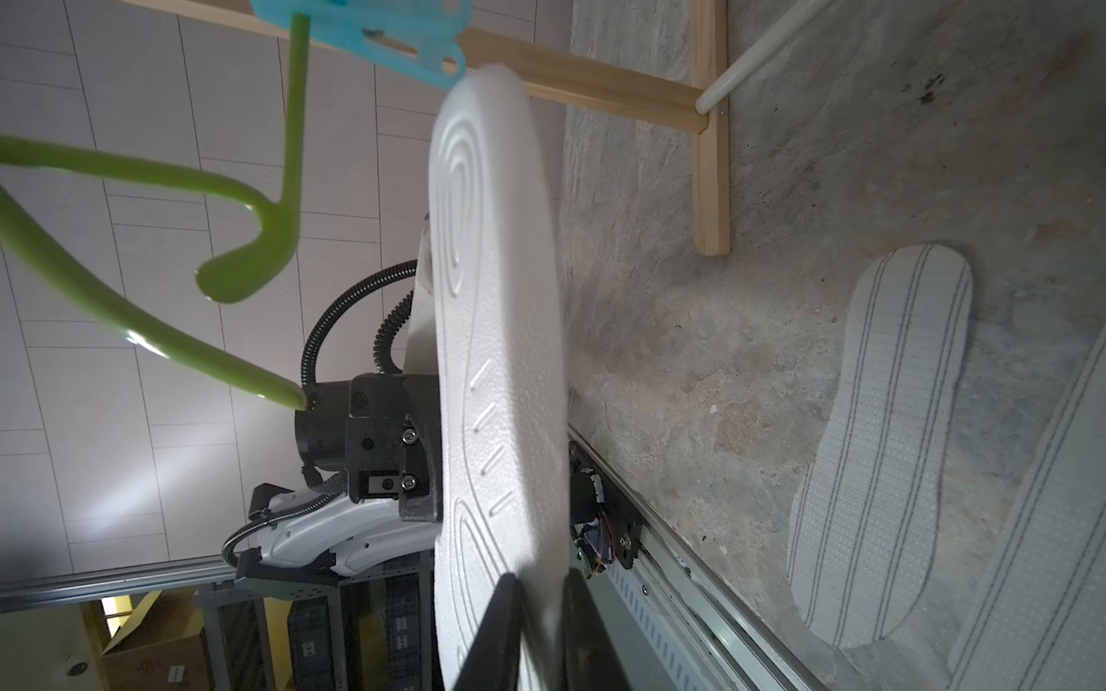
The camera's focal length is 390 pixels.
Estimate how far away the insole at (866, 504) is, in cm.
21.3
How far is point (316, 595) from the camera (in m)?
0.456
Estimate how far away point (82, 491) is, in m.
0.647
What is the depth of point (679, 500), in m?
0.385
